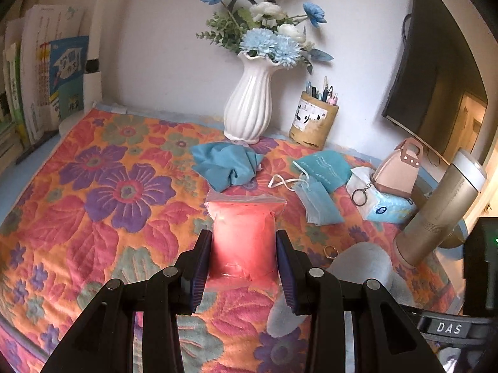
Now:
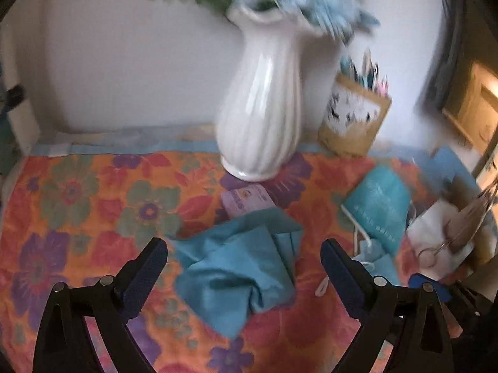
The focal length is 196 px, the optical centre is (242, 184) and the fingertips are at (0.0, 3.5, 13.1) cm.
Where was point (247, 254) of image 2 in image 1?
[231, 154]
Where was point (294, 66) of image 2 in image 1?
[266, 82]
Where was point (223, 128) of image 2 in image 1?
[225, 114]
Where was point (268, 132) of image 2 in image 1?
[250, 113]
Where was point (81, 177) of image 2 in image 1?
[135, 126]
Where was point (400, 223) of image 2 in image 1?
[338, 179]
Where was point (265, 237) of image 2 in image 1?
[242, 150]
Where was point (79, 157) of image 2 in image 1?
[134, 116]
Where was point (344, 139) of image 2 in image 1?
[303, 132]
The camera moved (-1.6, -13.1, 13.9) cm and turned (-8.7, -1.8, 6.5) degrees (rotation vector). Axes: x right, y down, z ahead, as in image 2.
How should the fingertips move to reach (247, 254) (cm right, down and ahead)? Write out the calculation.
Match in image 1: (231, 154)
Lens distortion: small
Corrected for the turn = (231, 154) rotated by (8.7, 1.8, -6.5) degrees = (232, 124)
Parallax in y = 124 − 254 = -130 px
Pixels from centre = 124 − 184 = -60 px
Depth = (focal length × move down − pixels from centre × move ahead) ÷ parallax = (196 × (-13.1) − (-60) × 13.9) ÷ (-130) = (-2567.6 − (-834)) ÷ (-130) = -1733.6 ÷ (-130) = 13.3 cm
Right of the camera ≈ 0.4 cm
Down from the camera ≈ 5.0 cm
From the fingertips = (right, down, depth) − fingertips = (0.4, 5.0, 13.3) − (0.0, 3.5, 13.1) = (0.4, 1.5, 0.2) cm
Between the fingers? maybe
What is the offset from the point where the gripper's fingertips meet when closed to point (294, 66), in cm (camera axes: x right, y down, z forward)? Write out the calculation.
Match in image 1: (266, 82)
Lens distortion: too large to triangulate
Depth by eye ≈ 14.0 cm
Right of the camera ≈ 4.4 cm
Down from the camera ≈ -10.1 cm
From the fingertips = (right, down, depth) − fingertips = (4.4, -10.1, 14.0) − (0.0, 3.5, 13.1) = (4.4, -13.6, 0.9) cm
Between the fingers? no
